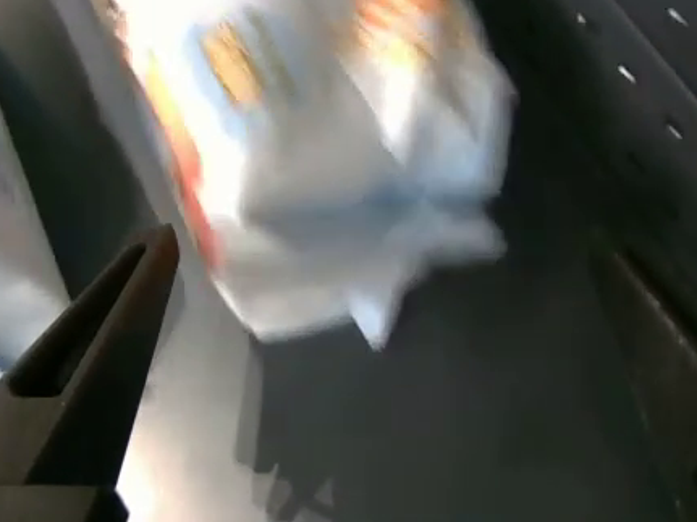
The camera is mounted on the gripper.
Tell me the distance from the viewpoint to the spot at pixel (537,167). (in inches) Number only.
8.2

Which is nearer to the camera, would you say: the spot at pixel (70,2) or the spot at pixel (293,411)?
spot at pixel (293,411)

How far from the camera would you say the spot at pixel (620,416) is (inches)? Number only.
7.2

